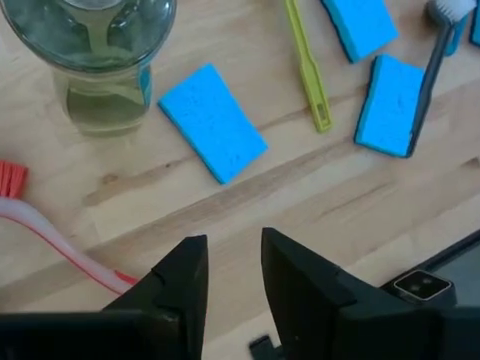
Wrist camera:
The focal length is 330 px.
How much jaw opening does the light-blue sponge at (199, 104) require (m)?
Something like 0.061 m.

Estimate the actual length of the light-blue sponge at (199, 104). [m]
I'd say 0.100 m.

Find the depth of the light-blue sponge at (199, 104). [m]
It's 0.306 m away.

